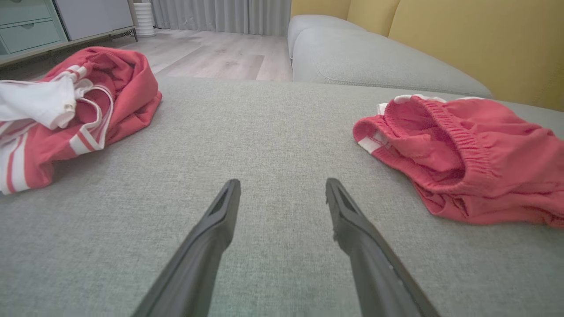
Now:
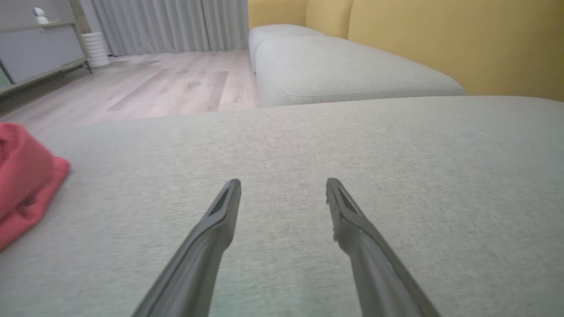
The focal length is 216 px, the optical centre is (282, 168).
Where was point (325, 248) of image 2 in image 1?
[354, 163]
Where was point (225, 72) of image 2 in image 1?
[262, 56]
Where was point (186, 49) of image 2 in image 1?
[226, 29]
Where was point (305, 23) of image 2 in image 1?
[347, 18]
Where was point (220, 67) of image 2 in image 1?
[257, 50]
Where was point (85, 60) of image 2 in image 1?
[133, 28]
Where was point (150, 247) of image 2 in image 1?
[234, 146]
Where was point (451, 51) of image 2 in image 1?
[488, 60]
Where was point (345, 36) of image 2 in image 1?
[386, 34]
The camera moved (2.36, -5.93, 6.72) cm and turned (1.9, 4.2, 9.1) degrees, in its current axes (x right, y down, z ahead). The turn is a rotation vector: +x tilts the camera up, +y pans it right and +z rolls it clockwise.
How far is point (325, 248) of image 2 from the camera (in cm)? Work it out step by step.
Match in image 1: (354, 163)
Lens distortion: small
With the camera's turn undone = (354, 163) rotated by (-1.9, -4.2, -9.1) degrees = (336, 160)
Parallax in y = 160 − 248 = -88 px
Pixels from centre = 160 − 168 = -8 px
Depth = (focal length × move down − pixels from centre × move ahead) / parallax = (216 × (-5.93) − (-8) × 6.72) / (-88) = (-1280.88 − (-53.76)) / (-88) = -1227.12 / (-88) = 13.9 cm
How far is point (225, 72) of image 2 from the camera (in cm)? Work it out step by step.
Match in image 1: (262, 56)
Lens distortion: small
With the camera's turn undone = (262, 56) rotated by (-1.9, -4.2, -9.1) degrees = (229, 69)
Parallax in x = 229 − 225 = 4 px, too small to triangulate
Estimated depth ≈ 208.0 cm
